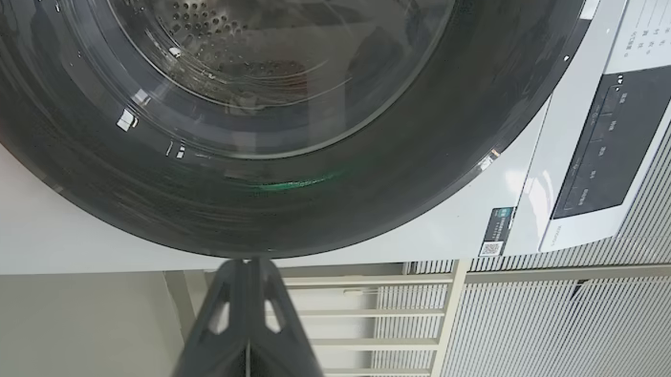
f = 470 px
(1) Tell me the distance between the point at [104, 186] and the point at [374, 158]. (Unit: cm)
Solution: Around 25.1 cm.
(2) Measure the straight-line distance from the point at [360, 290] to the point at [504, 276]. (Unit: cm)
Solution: Around 57.8 cm.
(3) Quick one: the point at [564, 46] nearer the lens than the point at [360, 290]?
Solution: Yes.
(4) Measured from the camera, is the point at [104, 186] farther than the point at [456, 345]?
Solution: No.
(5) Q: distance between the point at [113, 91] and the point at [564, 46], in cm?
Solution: Around 36.4 cm.
